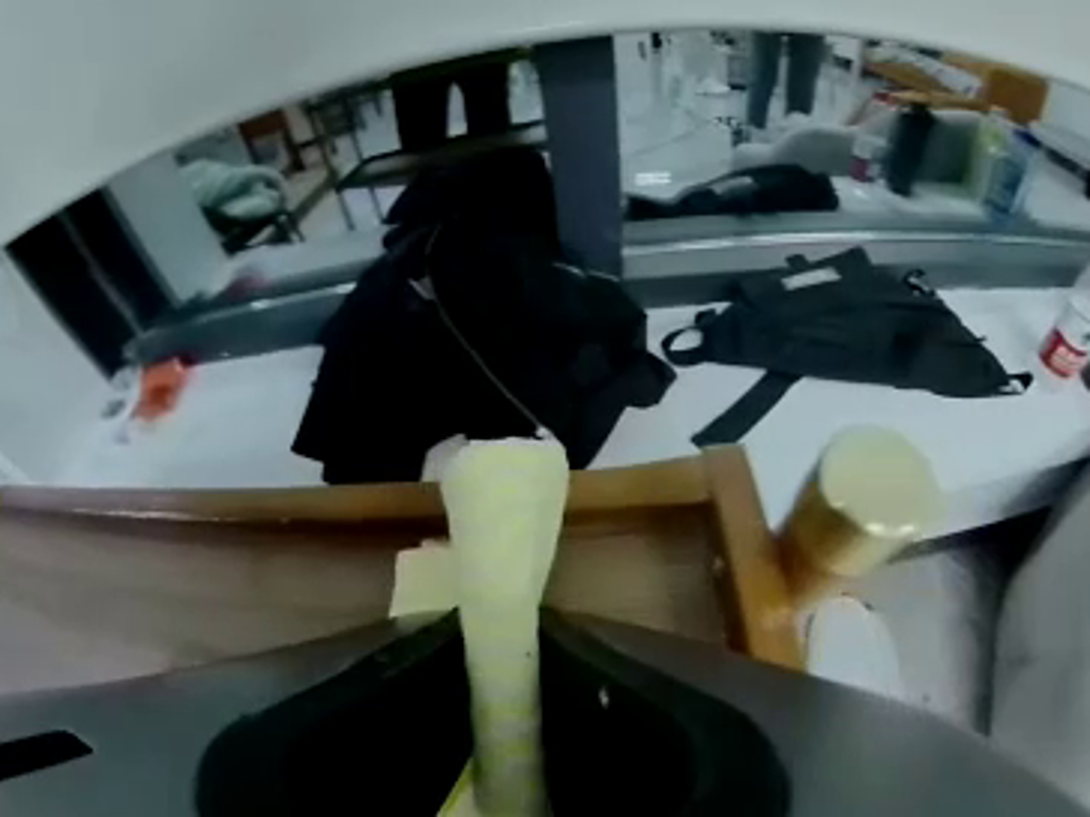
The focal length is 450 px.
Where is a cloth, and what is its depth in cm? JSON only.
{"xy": [471, 330], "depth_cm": 50.0}
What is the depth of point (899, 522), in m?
0.064
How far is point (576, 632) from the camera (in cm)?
8.9
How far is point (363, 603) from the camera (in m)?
0.128
